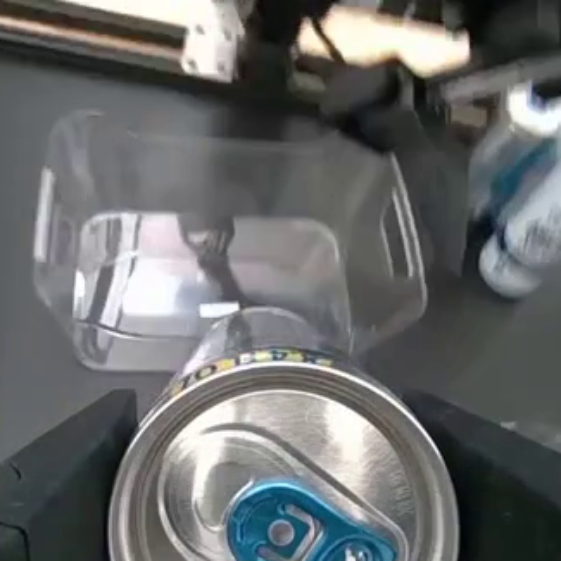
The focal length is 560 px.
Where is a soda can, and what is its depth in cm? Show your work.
Pixel: (283, 511)
Edge pixels: (123, 464), (442, 464)
Apparent size = 442 - 123 = 319 px
Physical size ~ 4.6 cm
Distance from the camera = focal length * physical size / apparent size = 560 * 4.6 / 319 = 8.1 cm
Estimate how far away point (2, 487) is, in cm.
6.6
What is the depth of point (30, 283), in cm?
45.5
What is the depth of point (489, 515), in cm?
7.7
